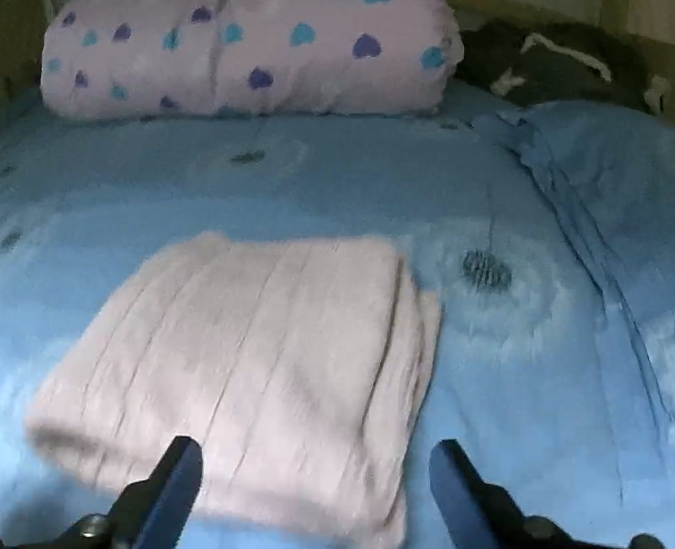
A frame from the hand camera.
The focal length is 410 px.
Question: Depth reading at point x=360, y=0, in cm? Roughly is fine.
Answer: 56

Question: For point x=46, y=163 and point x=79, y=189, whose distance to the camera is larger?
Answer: point x=46, y=163

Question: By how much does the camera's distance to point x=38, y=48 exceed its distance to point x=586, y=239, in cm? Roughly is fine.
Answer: 68

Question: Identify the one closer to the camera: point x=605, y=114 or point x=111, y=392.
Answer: point x=111, y=392

